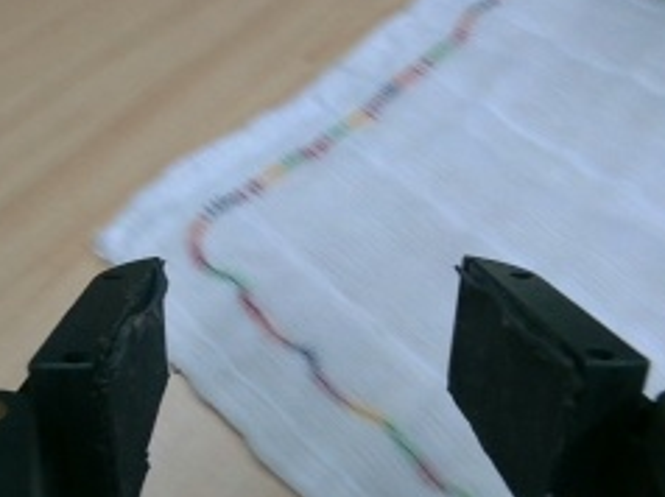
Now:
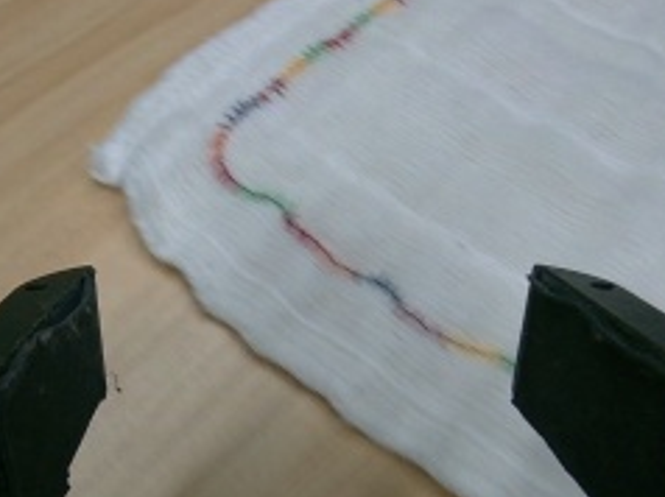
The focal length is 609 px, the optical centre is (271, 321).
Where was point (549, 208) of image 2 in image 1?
hidden
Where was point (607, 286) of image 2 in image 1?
on the gripper
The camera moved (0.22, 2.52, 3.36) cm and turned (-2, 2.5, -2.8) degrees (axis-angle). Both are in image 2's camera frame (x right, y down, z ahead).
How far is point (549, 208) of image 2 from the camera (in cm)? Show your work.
In image 1: hidden, so can't triangulate
Estimated depth ≈ 15.7 cm
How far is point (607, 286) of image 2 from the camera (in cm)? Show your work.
In image 1: it moves with the camera, so can't triangulate
Estimated depth ≈ 9.1 cm
